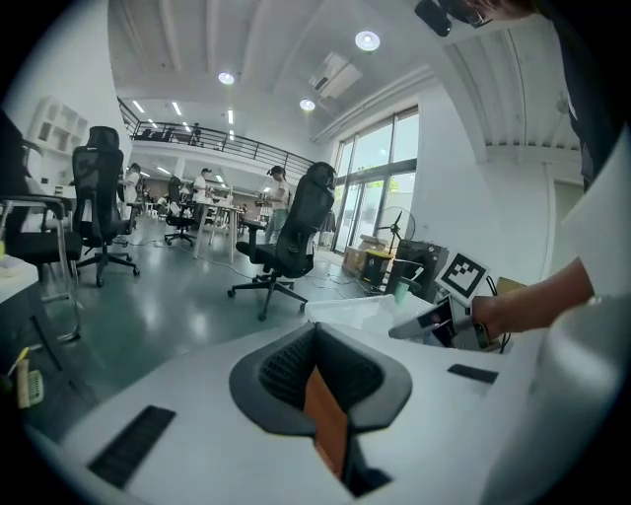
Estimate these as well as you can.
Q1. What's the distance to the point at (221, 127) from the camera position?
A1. ~432.6 cm

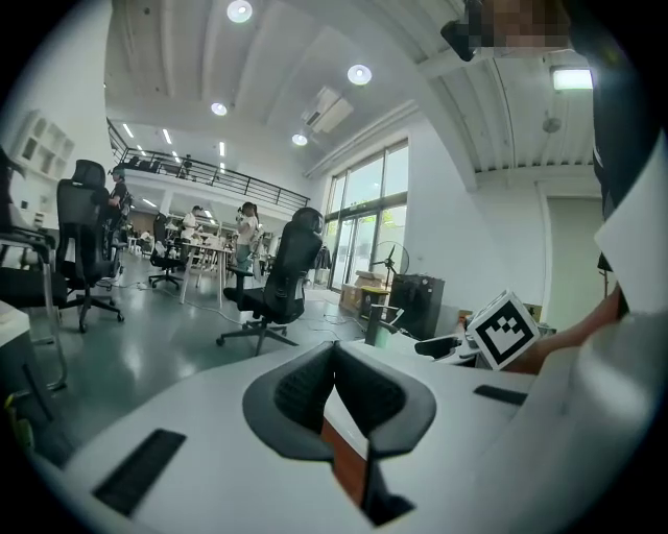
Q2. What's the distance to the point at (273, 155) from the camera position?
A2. ~569.1 cm

